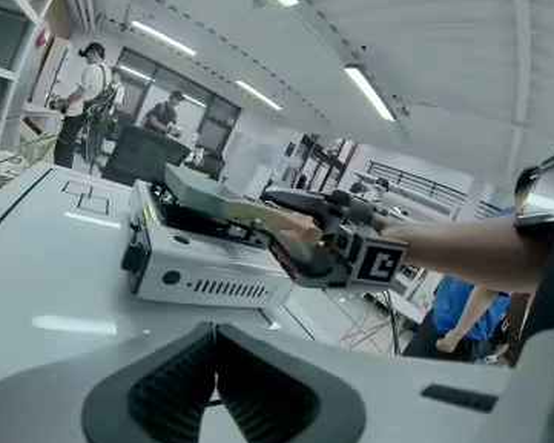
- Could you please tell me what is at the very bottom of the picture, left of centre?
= It is a pair of dark gripper fingers with ridged inner surfaces.
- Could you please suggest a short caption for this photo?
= Robotics workspace with hand-held grippers
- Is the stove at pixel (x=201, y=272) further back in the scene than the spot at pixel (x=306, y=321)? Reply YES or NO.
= NO.
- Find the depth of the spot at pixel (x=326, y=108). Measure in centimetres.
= 460
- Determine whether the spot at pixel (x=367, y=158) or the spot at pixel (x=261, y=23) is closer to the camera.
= spot at pixel (x=261, y=23)
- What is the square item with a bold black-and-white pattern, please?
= A fiducial marker tag
